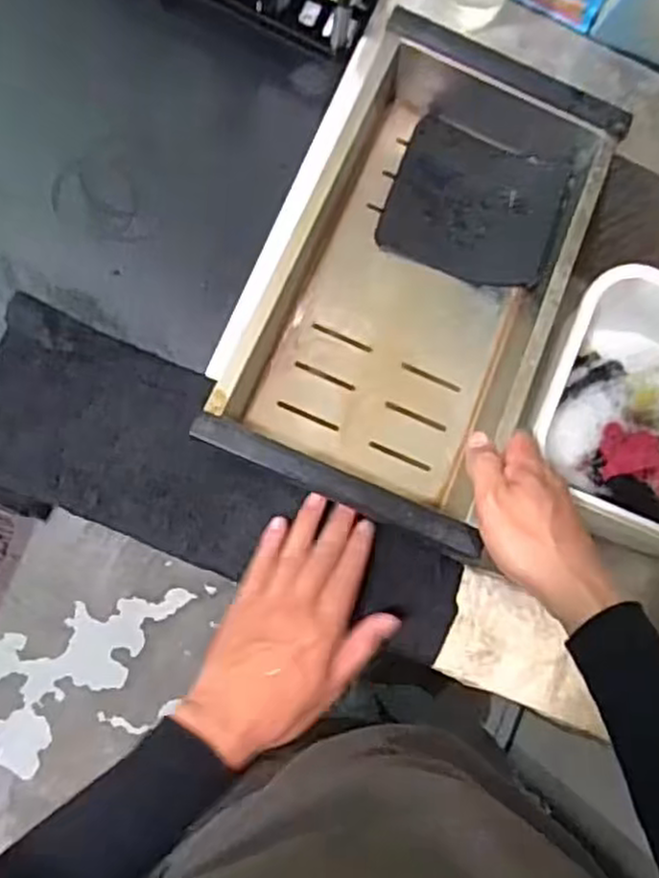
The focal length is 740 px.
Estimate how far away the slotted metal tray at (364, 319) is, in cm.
54.7
